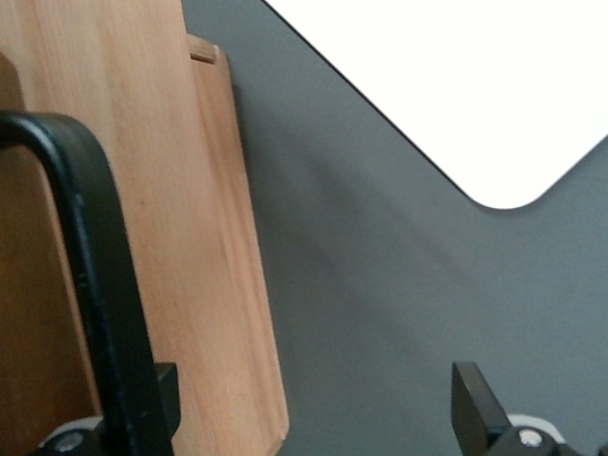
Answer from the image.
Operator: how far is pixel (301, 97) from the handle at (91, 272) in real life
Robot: Approx. 11.3 inches.
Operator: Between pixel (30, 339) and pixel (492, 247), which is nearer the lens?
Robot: Pixel (30, 339).
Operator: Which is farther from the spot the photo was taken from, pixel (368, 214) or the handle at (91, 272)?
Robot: Pixel (368, 214).
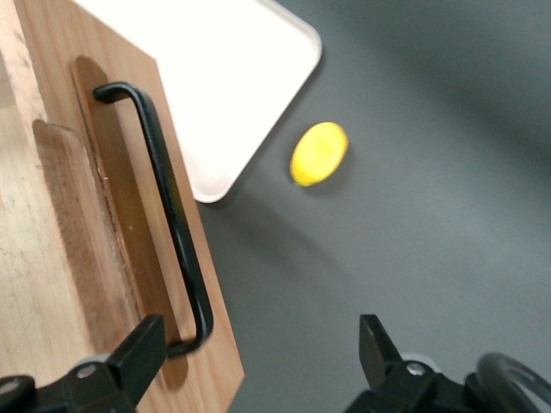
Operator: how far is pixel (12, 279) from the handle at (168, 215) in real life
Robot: Approx. 5.7 inches.
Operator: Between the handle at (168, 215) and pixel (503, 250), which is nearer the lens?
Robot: The handle at (168, 215).
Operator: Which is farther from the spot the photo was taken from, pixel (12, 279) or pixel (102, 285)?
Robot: Pixel (12, 279).
